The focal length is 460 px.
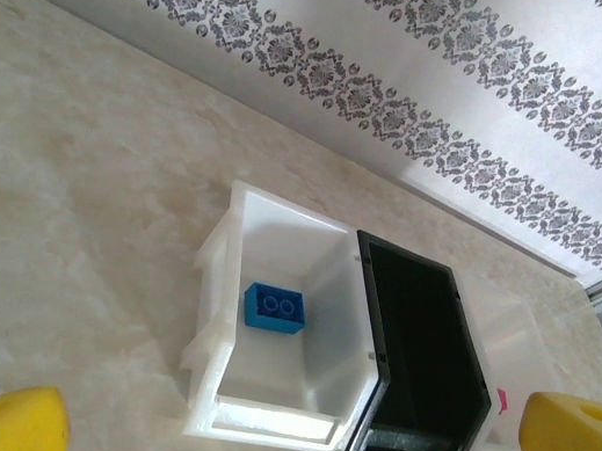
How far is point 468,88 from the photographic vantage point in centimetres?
59.0

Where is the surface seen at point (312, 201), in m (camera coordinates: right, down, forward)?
(0.013, -0.028, 0.535)

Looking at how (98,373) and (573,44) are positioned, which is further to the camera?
(573,44)

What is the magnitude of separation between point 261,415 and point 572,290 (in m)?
0.726

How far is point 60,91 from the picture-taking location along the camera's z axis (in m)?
0.420

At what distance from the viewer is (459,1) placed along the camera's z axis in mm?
514

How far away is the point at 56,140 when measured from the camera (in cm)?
38.4

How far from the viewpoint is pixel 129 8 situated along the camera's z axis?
51.9 centimetres

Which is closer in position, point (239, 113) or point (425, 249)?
point (239, 113)

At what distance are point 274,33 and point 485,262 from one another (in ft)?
1.443

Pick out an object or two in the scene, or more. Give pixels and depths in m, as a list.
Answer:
- blue brick (274, 310): 0.375 m

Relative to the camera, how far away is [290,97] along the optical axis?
23.60 inches

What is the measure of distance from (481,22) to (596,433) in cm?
55.0

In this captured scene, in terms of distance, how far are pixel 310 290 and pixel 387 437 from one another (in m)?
0.143

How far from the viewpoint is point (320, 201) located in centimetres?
54.4

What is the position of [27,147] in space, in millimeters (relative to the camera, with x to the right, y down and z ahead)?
(-221, -63, 364)

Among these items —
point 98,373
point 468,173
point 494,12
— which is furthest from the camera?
point 468,173

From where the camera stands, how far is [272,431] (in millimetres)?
298
